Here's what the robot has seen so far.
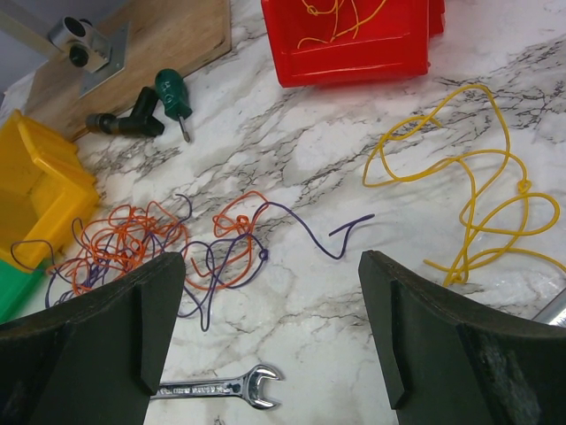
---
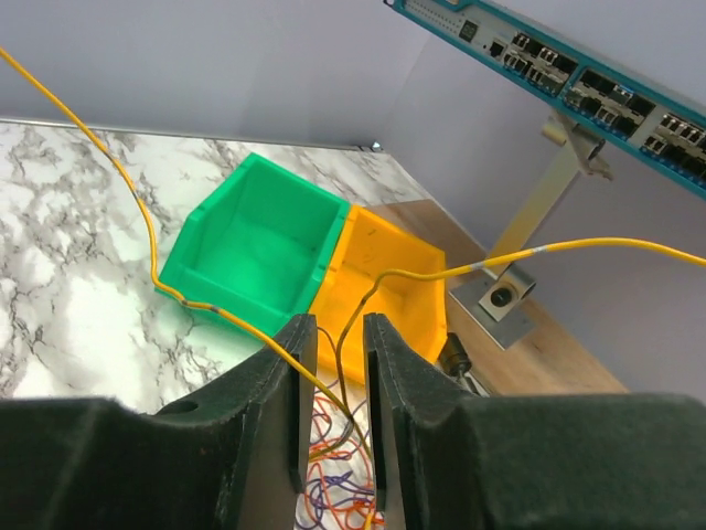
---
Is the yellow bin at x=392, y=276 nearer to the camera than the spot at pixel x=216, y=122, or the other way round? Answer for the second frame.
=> The yellow bin at x=392, y=276 is in front.
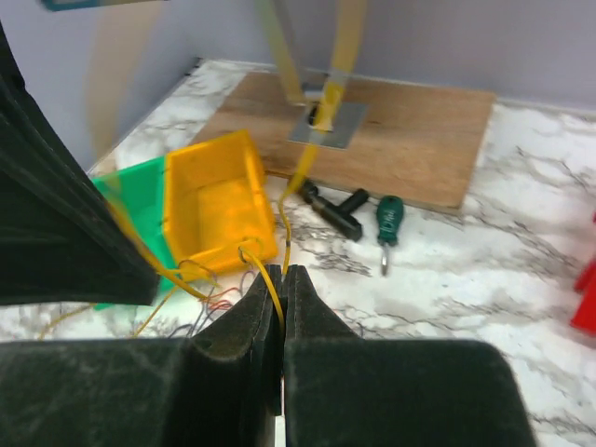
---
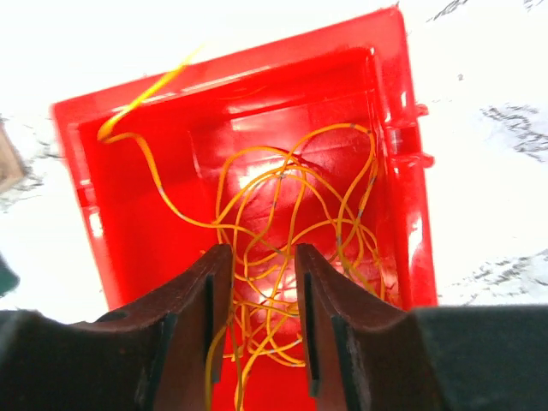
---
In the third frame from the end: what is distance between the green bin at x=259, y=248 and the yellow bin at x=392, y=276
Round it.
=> I'd say 6 inches.
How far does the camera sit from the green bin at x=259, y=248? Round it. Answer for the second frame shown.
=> I'd say 19 inches.
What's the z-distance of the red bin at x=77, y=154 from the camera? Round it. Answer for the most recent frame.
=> About 5 inches.
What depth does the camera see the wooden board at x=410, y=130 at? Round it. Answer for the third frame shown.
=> 20 inches from the camera.
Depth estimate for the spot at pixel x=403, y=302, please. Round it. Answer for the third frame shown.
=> 15 inches.
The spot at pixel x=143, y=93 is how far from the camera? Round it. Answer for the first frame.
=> I'd estimate 16 inches.
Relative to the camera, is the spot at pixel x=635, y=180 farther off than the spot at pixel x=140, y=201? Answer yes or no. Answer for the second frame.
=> yes
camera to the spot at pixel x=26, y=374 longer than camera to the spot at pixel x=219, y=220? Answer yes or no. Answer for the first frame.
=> no
